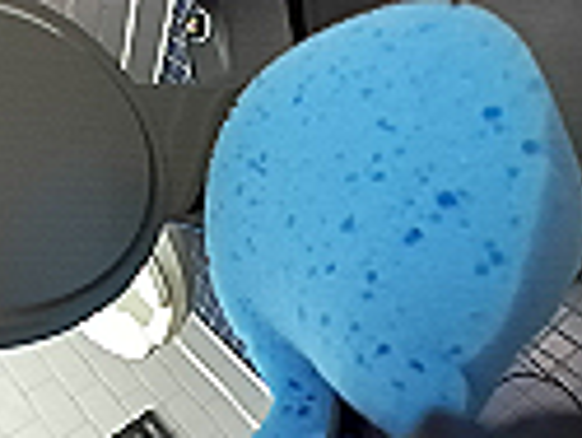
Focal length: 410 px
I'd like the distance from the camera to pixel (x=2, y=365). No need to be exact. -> Maybe 1.19 m.
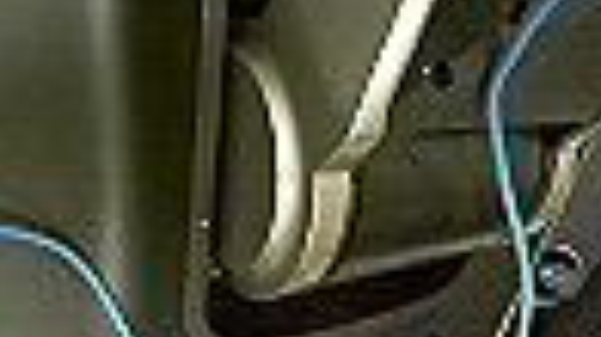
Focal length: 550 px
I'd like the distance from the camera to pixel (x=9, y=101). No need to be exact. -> Maybe 0.22 m.
